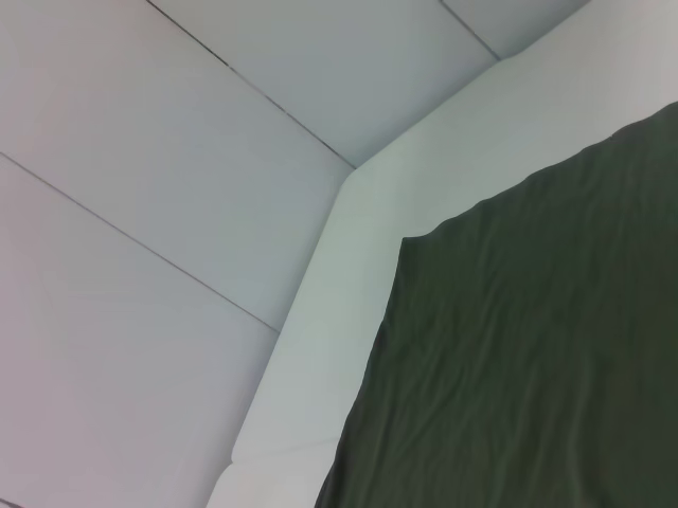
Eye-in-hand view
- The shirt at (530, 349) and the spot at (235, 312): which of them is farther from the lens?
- the spot at (235, 312)
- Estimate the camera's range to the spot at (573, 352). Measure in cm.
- 48.3 centimeters
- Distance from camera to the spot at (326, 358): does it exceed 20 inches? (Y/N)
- Y
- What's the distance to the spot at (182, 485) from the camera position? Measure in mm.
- 883 millimeters
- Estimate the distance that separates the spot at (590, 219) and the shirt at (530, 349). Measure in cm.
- 12.9 centimeters
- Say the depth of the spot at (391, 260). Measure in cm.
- 83.4 centimeters
